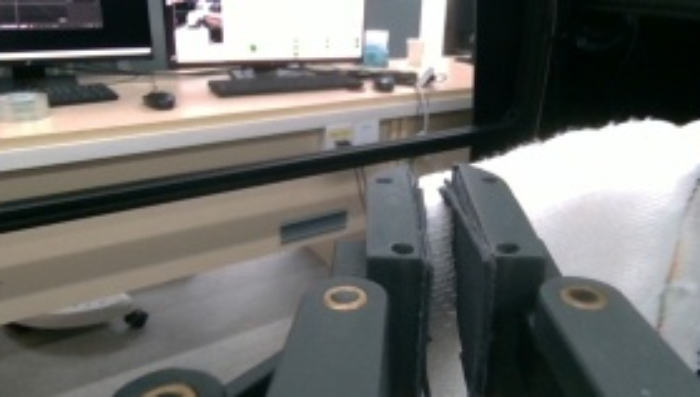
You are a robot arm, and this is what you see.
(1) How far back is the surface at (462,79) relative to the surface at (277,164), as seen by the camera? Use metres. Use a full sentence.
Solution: Behind the surface at (277,164), at a greater camera distance, sits the surface at (462,79), by 0.71 m.
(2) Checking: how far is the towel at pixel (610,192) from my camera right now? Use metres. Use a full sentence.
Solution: Seen from the camera, the towel at pixel (610,192) lies at a depth of 0.13 m.
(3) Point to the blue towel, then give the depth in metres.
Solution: I don't see the blue towel anywhere in the frame.
